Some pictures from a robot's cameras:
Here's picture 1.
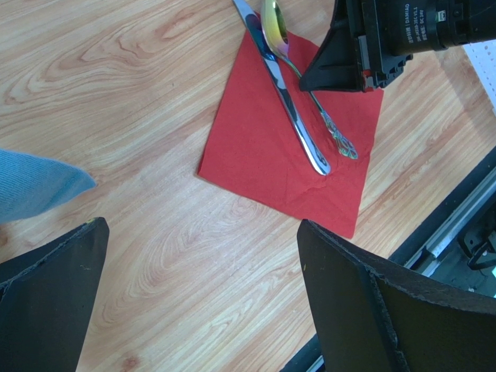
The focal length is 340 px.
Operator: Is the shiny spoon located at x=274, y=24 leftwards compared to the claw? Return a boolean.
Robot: False
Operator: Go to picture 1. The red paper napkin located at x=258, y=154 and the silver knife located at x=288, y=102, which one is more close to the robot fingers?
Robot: red paper napkin
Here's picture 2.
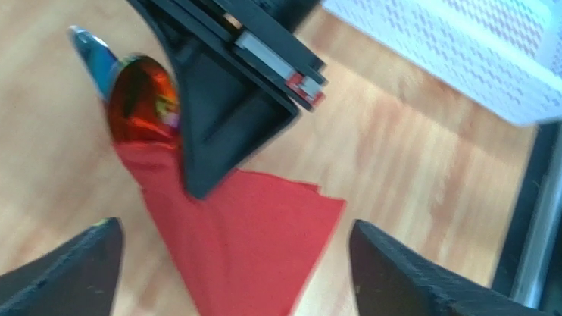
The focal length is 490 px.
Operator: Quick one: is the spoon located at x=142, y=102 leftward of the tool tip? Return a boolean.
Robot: True
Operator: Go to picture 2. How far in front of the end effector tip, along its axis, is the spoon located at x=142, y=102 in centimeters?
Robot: 12.2
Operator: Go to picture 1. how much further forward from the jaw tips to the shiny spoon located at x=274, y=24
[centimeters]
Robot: 29.4
